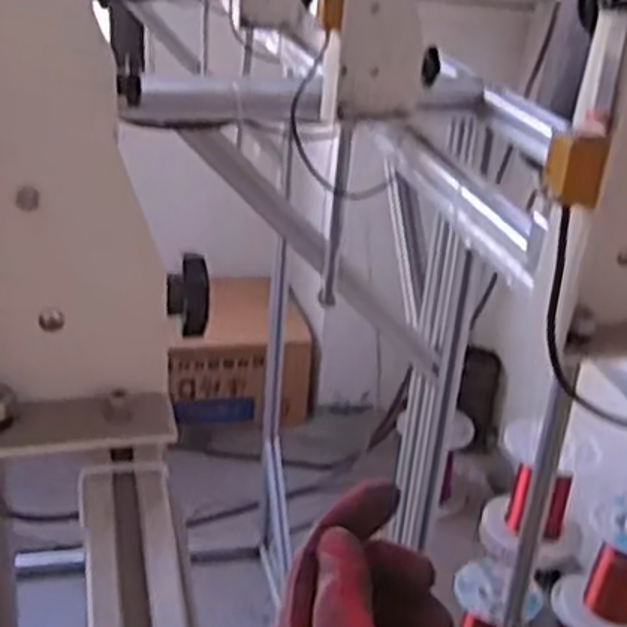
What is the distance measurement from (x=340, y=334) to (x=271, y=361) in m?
0.587

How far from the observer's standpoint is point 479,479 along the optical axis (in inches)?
91.13

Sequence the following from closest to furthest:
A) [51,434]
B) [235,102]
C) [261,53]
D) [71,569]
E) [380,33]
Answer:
[51,434]
[380,33]
[235,102]
[261,53]
[71,569]

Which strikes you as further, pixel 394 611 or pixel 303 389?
pixel 303 389

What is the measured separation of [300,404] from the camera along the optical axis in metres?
2.599

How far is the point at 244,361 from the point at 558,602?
1.035 metres

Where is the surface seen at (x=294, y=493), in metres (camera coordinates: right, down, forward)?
(-0.046, 0.424, 2.135)

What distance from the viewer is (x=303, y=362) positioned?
8.413 feet

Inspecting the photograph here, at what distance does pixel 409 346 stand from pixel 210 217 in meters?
1.618

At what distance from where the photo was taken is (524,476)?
192.6 cm

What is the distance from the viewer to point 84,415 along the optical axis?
34.7cm

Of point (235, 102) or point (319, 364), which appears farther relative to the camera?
point (319, 364)

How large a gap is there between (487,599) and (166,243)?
4.364ft

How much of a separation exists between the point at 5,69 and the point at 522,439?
1.743m

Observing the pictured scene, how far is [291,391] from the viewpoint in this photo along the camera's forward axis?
2573 millimetres

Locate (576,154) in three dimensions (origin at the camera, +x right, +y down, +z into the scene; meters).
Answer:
(0.107, -0.064, 0.384)

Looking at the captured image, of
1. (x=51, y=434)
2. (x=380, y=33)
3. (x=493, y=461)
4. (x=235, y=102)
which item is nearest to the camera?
(x=51, y=434)

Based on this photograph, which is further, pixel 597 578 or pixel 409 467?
pixel 597 578

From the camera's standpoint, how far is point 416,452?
3.636 ft

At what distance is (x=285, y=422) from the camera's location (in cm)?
260.5

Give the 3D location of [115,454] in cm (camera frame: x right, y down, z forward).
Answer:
(-7.5, 5.3, 33.8)

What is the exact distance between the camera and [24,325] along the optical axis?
34.0cm
